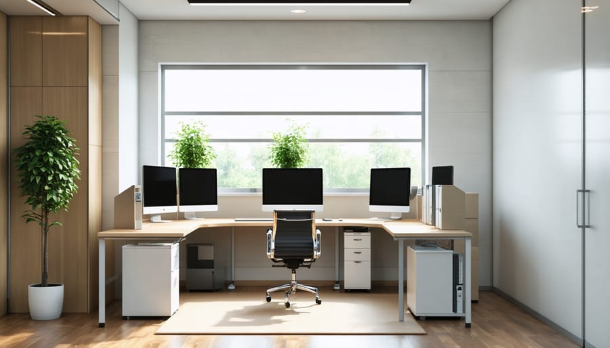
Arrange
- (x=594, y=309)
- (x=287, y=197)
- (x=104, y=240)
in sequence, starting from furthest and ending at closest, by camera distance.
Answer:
(x=287, y=197)
(x=104, y=240)
(x=594, y=309)

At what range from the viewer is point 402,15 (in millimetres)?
6156

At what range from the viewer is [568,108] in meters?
4.39

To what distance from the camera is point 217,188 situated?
627 cm

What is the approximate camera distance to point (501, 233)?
235 inches

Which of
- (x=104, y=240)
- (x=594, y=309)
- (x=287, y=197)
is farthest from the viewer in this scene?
(x=287, y=197)

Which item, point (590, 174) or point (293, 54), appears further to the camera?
point (293, 54)

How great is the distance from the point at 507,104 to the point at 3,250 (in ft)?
17.2

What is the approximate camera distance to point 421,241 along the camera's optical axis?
19.4ft

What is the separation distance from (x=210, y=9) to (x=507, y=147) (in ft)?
11.5

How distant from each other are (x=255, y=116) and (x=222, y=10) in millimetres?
1286

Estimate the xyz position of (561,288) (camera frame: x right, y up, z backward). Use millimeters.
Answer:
(2129, -948, -4520)

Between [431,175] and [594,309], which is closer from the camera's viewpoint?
[594,309]

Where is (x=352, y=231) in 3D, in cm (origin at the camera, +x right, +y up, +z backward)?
(53, -65, -608)

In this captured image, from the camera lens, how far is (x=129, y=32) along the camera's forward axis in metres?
5.99

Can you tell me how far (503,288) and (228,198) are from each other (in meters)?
3.22

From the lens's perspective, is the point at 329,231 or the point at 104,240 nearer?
the point at 104,240

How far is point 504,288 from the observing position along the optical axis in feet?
19.2

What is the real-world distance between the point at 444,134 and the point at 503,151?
2.34 ft

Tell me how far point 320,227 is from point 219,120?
1.77 metres

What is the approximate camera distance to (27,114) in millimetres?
5230

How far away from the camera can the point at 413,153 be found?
21.3 feet

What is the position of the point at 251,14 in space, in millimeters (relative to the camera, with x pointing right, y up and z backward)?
(-603, 1787, -6098)
